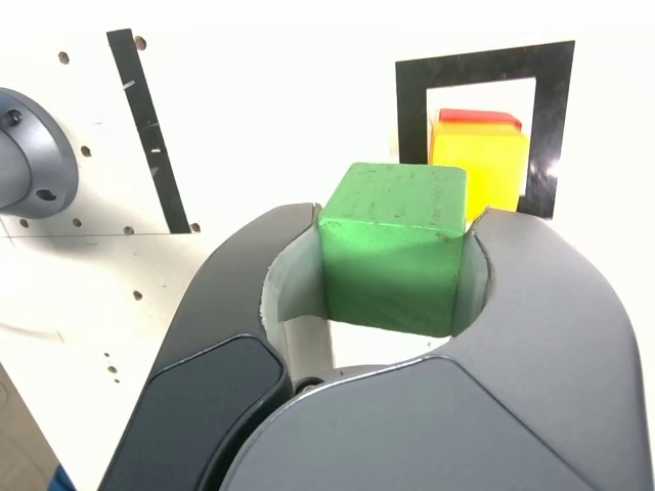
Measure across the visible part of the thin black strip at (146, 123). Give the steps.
True size ≈ 14.9 cm
Opposite edges: (118, 31), (179, 232)
Size in pixels = √((179 - 118)² + (232 - 31)²) = 210 px
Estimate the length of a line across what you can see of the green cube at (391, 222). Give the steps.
True size ≈ 4.9 cm
Opposite edges: (378, 327), (399, 164)
Size in pixels = √((399 - 378)² + (327 - 164)²) = 164 px
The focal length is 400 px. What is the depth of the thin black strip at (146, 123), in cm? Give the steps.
Distance = focal length × true size / size in pixels = 400 × 14.9 / 210 = 28.4 cm
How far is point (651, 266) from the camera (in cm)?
26.0
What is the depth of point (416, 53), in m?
0.23
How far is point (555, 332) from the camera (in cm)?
6.4
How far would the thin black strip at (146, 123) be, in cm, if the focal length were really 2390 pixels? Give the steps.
Distance = focal length × true size / size in pixels = 2390 × 14.9 / 210 = 169.6 cm
